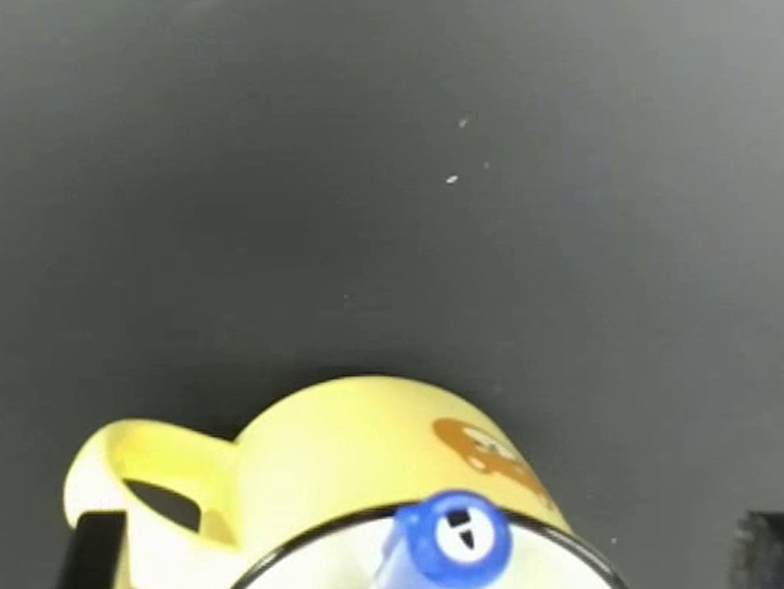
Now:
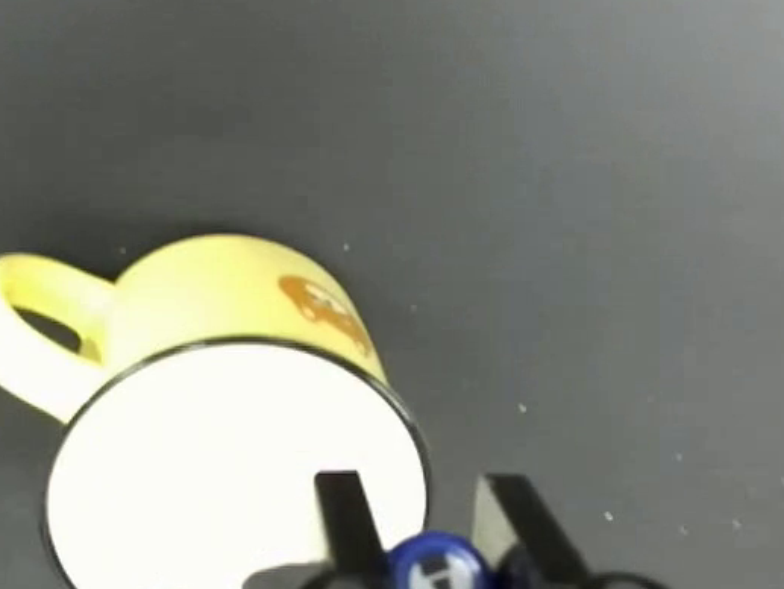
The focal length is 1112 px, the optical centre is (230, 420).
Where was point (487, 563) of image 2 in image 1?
on the gripper
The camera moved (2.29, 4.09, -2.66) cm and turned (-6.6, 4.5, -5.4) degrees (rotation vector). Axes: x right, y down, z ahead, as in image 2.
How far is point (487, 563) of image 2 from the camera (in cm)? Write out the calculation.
In image 1: it moves with the camera, so can't triangulate
Depth by eye ~ 15.7 cm
